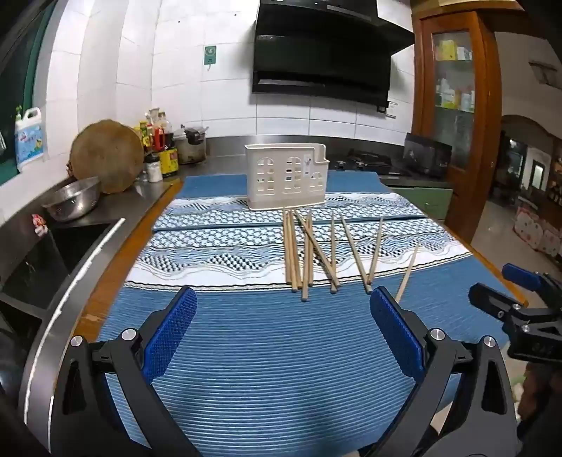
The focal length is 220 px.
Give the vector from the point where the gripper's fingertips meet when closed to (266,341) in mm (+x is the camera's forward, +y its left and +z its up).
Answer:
(83, 19, -90)

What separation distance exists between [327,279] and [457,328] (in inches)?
8.34

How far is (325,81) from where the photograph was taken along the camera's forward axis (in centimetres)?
107.1

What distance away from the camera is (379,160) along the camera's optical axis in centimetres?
112.0

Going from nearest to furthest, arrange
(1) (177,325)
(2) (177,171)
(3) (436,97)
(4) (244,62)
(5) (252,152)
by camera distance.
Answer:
(1) (177,325) → (5) (252,152) → (2) (177,171) → (4) (244,62) → (3) (436,97)

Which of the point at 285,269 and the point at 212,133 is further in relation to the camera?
the point at 212,133

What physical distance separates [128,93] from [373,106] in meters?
1.477

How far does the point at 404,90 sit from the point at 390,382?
5.734 ft

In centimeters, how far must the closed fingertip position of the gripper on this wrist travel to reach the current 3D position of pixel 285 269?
19.1

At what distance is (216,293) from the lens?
274mm

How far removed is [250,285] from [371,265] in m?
0.189

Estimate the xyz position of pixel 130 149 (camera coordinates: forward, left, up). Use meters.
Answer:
(0.618, 0.566, 0.286)

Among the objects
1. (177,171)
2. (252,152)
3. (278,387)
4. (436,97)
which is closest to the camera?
(278,387)

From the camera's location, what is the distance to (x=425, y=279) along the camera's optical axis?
0.964 feet

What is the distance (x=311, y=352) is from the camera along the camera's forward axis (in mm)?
202

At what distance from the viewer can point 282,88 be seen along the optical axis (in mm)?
1054

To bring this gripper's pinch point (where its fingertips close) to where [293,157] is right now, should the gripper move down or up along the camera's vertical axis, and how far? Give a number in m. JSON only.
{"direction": "up", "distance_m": 0.186}

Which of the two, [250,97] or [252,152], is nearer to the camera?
[252,152]

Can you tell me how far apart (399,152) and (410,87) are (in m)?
0.544

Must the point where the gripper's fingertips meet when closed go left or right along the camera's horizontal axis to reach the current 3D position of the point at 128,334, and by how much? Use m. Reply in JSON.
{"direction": "left", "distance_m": 0.059}

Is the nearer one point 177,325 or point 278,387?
point 177,325

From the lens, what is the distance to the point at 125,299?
237 mm

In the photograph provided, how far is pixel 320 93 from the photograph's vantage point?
109.9 centimetres

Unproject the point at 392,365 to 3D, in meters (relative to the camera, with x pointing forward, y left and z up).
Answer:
(0.177, -0.117, -0.149)

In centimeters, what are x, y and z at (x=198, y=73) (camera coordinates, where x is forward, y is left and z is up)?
(95.8, 49.4, 89.3)

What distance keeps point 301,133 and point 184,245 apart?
1.128 metres

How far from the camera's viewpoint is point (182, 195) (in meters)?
0.570
